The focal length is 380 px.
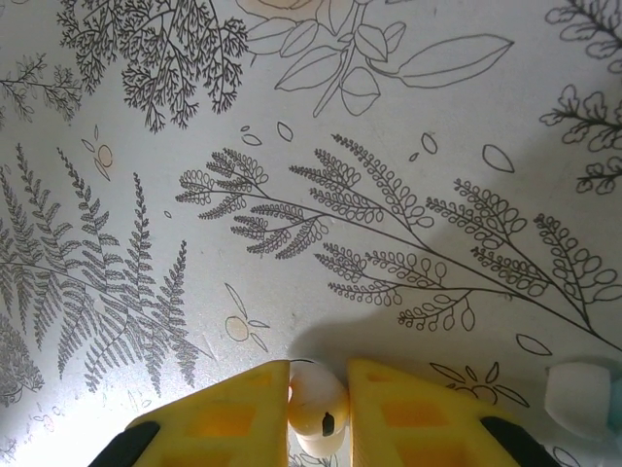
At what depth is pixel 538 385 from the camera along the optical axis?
7.5 centimetres

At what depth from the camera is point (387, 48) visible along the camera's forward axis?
0.254 ft

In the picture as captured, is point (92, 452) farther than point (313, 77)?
Yes

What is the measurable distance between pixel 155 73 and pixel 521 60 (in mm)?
95

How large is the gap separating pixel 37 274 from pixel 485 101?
0.603ft

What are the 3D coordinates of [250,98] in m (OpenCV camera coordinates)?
(-0.016, -0.034, 0.095)

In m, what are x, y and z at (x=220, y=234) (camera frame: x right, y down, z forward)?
(-0.027, 0.001, 0.108)

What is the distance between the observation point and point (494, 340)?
7.7 cm

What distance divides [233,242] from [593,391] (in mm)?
85

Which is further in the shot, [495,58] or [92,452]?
[92,452]

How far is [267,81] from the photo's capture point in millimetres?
92

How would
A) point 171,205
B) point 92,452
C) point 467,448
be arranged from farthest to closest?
1. point 92,452
2. point 171,205
3. point 467,448

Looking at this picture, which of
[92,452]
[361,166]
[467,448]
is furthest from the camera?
[92,452]

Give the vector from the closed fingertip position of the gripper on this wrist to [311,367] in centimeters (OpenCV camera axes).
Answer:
(-0.2, -0.2, 0.3)

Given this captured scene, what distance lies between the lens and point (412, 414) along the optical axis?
72 mm

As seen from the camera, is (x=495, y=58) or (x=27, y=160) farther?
(x=27, y=160)

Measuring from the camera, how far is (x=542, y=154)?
68 mm

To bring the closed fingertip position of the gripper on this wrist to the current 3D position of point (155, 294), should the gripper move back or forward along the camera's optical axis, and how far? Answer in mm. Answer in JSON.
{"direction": "forward", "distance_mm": 34}

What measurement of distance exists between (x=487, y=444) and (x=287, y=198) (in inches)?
2.55

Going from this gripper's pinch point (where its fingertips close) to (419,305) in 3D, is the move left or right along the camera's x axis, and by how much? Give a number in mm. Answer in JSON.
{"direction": "right", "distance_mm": 22}

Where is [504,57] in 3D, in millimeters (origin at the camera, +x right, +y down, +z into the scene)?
(34, -32, 68)

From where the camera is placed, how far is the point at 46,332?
169mm

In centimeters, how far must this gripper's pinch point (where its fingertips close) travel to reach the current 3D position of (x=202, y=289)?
4.5

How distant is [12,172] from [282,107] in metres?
0.138

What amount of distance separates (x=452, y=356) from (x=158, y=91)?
4.14 inches

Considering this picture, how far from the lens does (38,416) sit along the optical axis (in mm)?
188

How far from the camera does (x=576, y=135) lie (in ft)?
0.213
